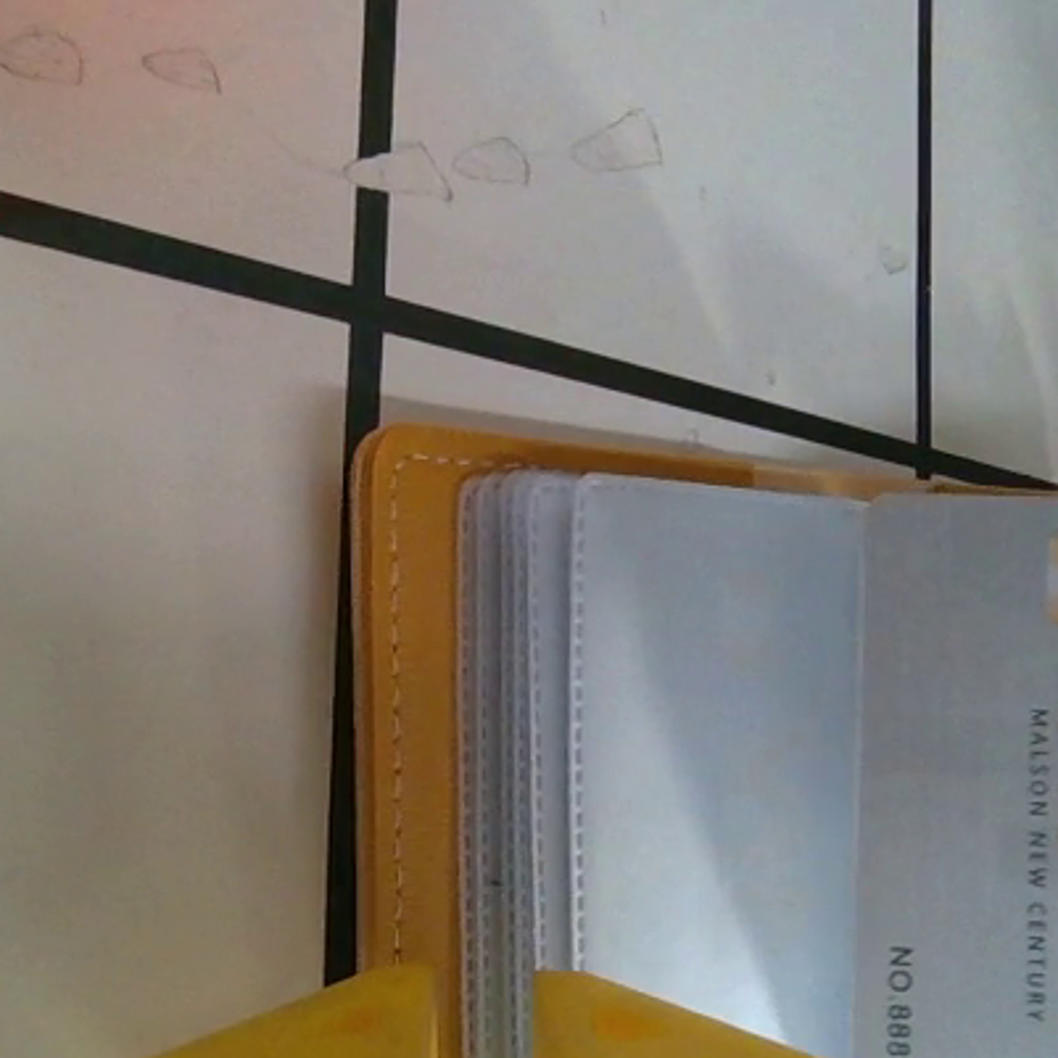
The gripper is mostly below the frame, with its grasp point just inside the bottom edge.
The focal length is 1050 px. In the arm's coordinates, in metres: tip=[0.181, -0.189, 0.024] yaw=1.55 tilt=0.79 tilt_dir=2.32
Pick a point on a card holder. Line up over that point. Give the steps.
Card holder: pixel (682, 713)
Where the gripper would land: (382, 977)
Gap right in the picture ≈ 0.028 m
Gap up in the picture ≈ 0.028 m
Picture right, in the arm's axes = (cos(yaw), sin(yaw)) = (cos(1.55), sin(1.55)) = (0.021, 1.000)
Picture up, in the arm's axes = (-sin(yaw), cos(yaw)) = (-1.000, 0.021)
Move = gap right × picture right + gap up × picture up = 0.028 × (0.021, 1.000) + 0.028 × (-1.000, 0.021) = (-0.027, 0.029) m
Goal = tip + move = (0.181, -0.189) + (-0.027, 0.029) = (0.154, -0.160) m
Length of the move = √((-0.027)² + 0.029²) = 0.040 m
Lined up before moving (within 0.02 m)? 0.040 ≥ 0.02, so no
